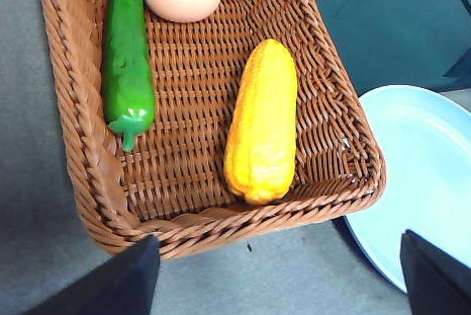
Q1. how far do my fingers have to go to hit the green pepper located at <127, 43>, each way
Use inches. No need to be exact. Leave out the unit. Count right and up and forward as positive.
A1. -4, +1, +8

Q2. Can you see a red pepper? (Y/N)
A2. N

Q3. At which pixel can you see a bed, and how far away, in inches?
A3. not in view

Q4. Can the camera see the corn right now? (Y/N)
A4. Y

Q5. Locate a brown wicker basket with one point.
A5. <194, 234>

